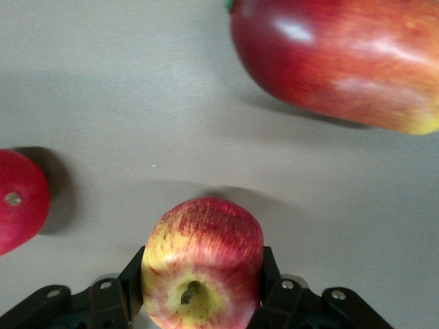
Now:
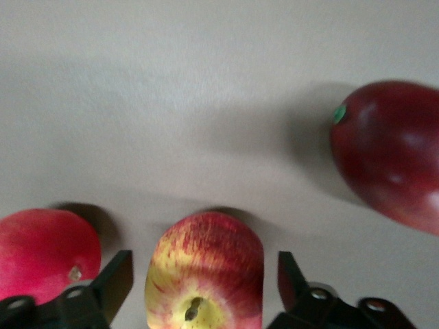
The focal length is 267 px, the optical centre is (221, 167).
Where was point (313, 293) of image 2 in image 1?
on the gripper
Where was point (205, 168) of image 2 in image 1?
[136, 95]
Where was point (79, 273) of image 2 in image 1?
[18, 199]
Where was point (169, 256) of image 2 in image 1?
moved
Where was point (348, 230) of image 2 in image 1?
[278, 141]
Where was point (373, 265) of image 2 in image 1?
[307, 173]
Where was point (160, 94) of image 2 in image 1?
[84, 25]
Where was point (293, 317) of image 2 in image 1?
on the gripper
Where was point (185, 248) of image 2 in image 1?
moved
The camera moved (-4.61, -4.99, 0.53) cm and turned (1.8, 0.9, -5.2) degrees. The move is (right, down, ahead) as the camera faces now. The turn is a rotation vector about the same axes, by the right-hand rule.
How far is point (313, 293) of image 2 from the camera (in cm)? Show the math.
Match in image 1: it moves with the camera, so can't triangulate
Depth by eye: about 10.8 cm
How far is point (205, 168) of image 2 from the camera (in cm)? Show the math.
Match in image 1: (136, 95)
Lens distortion: small
With the camera's turn undone = (136, 95) rotated by (-1.8, -0.9, 5.2) degrees = (139, 96)
Shift in y = 96 - 168 = -72 px
Pixels from centre = 96 - 167 = -71 px
Depth = (focal length * move down - pixels from centre * move ahead) / shift = (267 * (-4.99) - (-71) * 0.53) / (-72) = (-1332.33 - (-37.63)) / (-72) = -1294.7 / (-72) = 18.0 cm
